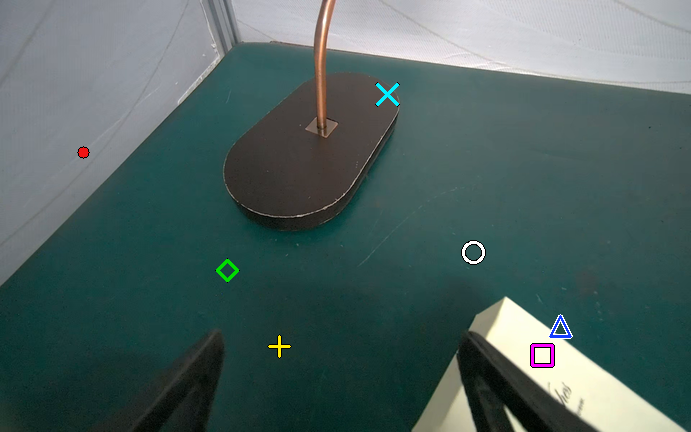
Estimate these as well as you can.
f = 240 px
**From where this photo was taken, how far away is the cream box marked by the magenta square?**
The camera is 117 mm from the cream box marked by the magenta square.

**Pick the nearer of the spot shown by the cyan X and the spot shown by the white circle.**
The spot shown by the white circle is nearer the lens.

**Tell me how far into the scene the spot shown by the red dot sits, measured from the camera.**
237 mm or so.

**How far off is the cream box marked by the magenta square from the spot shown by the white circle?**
Best guess: 75 mm.

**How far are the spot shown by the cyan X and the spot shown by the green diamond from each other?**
226 mm

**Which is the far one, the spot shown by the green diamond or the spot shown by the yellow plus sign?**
The farther one is the spot shown by the green diamond.

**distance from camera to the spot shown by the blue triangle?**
Its depth is about 154 mm.

